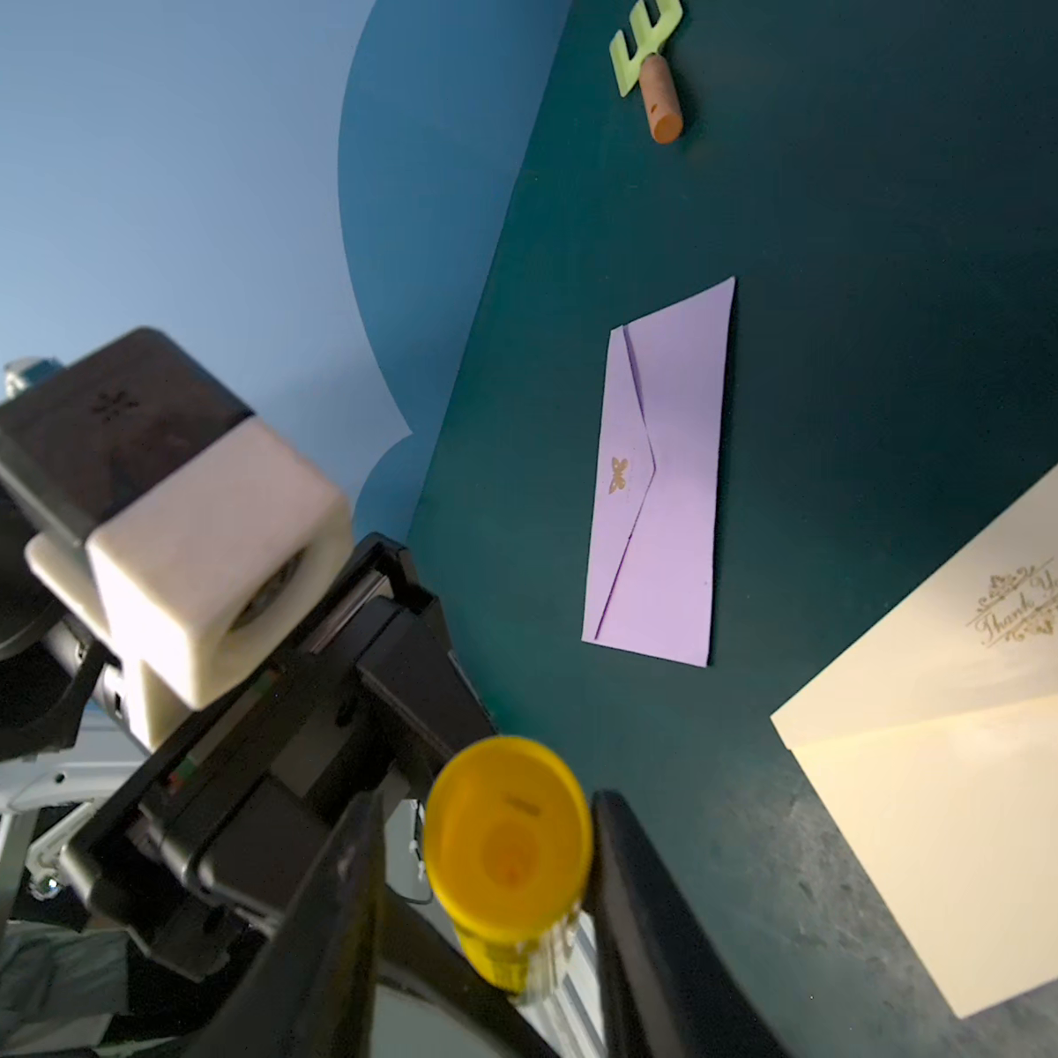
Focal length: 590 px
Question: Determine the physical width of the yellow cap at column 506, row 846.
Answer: 1.0 inches

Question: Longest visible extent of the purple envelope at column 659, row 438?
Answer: 8.6 inches

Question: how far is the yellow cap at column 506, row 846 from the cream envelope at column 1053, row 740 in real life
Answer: 8.8 inches

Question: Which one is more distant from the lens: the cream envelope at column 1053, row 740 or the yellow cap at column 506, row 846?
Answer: the cream envelope

